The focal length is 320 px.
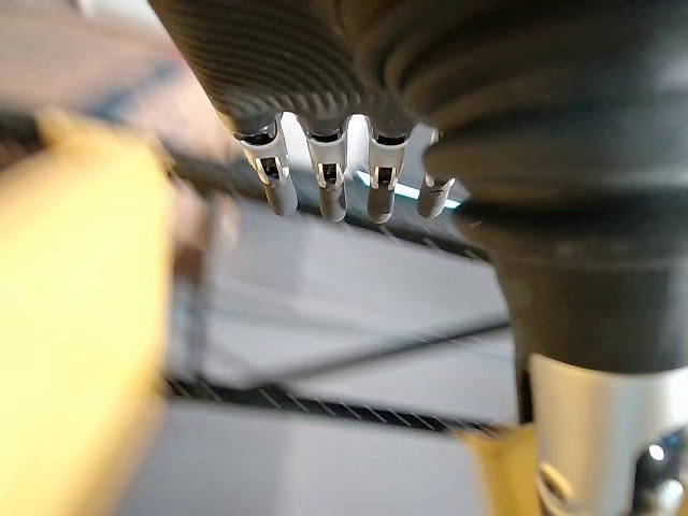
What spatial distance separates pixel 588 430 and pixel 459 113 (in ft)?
0.216

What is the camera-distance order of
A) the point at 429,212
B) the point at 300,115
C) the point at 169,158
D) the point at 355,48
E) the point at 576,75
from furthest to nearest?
the point at 169,158 → the point at 429,212 → the point at 300,115 → the point at 355,48 → the point at 576,75

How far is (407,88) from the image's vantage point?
68 millimetres

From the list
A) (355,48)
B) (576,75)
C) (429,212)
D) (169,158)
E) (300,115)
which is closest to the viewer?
(576,75)

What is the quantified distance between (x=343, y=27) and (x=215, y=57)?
0.105 ft

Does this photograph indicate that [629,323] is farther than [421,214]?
No

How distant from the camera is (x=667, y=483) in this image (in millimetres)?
59

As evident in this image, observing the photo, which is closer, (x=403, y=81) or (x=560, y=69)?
(x=560, y=69)

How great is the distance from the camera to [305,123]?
113 millimetres

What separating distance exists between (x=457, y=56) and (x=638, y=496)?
9.1 cm

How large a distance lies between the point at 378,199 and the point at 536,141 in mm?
129

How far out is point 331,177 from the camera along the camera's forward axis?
0.528ft

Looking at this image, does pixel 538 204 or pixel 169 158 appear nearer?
pixel 538 204

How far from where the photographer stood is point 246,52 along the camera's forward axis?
71 mm

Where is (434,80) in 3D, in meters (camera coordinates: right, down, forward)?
(0.015, -0.035, 0.060)

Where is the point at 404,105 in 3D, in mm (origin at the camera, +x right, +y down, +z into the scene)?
(12, -38, 74)

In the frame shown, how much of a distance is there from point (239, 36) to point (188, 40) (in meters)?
0.012

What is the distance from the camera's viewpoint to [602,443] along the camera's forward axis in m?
0.063

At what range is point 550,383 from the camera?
0.067 meters

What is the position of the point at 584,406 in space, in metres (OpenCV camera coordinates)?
(0.044, 0.026, 0.063)

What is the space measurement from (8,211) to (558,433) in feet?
0.756

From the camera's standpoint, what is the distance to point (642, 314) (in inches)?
2.04

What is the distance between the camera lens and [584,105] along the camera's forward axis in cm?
4.4
